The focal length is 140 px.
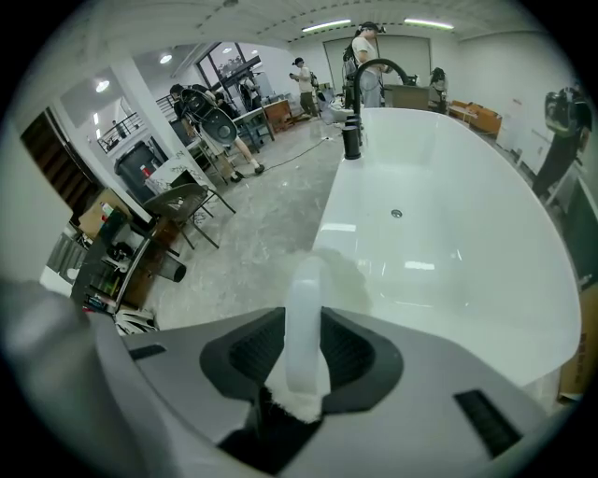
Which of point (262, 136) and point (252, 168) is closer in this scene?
point (252, 168)

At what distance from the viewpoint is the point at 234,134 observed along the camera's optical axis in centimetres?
139.3

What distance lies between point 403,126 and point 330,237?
121.3cm

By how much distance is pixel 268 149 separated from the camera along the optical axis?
239.1 cm

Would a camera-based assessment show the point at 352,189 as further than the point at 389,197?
No

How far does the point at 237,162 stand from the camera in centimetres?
243.5

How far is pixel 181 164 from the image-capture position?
1.154 metres

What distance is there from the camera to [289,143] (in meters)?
2.306

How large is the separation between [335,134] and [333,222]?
2.491m

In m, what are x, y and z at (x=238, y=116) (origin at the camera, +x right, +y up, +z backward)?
(-1.155, 2.224, -1.918)

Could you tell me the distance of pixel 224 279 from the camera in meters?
0.941

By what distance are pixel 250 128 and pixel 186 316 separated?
329.1 centimetres

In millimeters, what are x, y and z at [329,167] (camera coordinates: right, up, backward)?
(283, 781, -1411)

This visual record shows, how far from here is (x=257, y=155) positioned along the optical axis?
236.6 centimetres

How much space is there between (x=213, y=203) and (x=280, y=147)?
1524mm

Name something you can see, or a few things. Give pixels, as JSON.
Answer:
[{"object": "white plastic handle", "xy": [304, 317]}]

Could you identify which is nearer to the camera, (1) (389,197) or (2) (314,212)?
(1) (389,197)

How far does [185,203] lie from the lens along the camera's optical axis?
945mm
